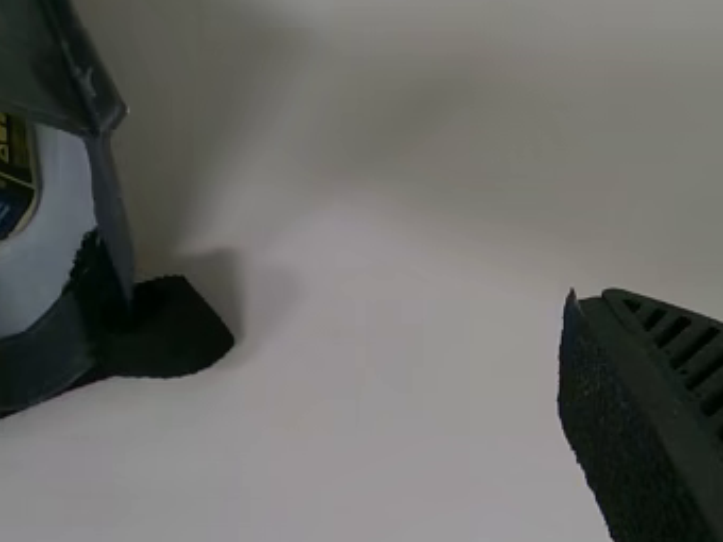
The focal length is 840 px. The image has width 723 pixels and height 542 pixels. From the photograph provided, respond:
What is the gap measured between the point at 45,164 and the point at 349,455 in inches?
6.19

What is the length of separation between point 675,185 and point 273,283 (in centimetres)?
11.8

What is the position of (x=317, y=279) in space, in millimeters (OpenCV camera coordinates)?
(-13, 2, 251)

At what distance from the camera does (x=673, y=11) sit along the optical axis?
0.23 meters

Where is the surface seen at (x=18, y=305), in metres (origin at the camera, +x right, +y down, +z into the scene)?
(-0.121, 0.012, 0.291)

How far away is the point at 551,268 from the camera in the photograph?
227 millimetres

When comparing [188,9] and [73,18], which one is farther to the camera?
[188,9]

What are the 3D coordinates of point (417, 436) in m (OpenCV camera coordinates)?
(0.015, 0.045, 0.229)

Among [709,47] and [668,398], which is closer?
[668,398]

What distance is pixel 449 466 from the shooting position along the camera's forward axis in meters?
0.22

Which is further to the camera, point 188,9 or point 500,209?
point 188,9

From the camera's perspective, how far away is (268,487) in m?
0.24

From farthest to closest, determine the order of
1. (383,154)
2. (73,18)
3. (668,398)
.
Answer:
(383,154)
(73,18)
(668,398)

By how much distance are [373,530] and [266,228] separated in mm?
96

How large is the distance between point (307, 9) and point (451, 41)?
0.05m

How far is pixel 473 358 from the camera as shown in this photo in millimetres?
229

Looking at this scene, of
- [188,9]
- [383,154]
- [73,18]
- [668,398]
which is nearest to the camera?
[668,398]

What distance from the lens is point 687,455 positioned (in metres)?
0.08

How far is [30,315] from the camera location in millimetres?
287

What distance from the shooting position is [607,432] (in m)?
0.10

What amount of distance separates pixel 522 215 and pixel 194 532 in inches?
5.23

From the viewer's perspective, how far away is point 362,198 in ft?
0.83

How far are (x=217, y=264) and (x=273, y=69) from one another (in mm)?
67
